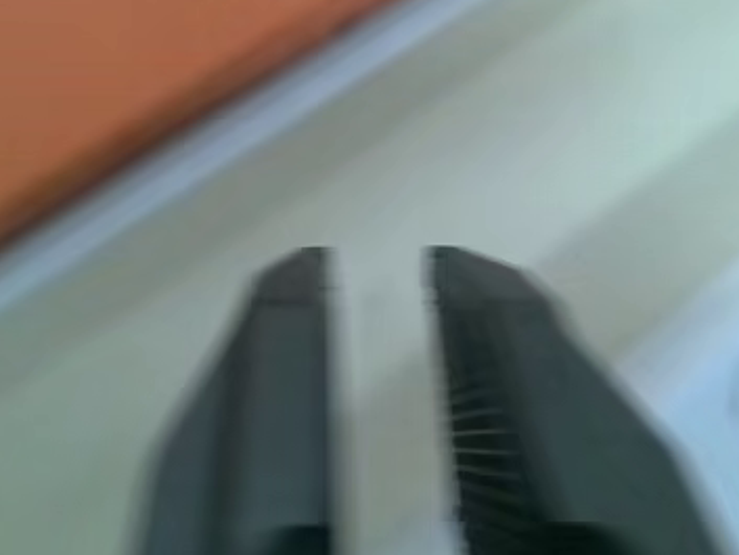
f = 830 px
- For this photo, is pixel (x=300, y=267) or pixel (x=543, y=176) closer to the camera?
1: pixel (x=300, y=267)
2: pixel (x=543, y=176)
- 1
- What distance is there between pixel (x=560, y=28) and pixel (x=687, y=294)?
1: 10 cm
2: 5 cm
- 2
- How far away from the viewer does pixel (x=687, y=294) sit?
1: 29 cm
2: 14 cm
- 2
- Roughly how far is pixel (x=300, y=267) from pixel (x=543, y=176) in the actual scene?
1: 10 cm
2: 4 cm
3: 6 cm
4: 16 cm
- 3
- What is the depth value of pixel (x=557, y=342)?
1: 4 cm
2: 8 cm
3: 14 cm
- 2
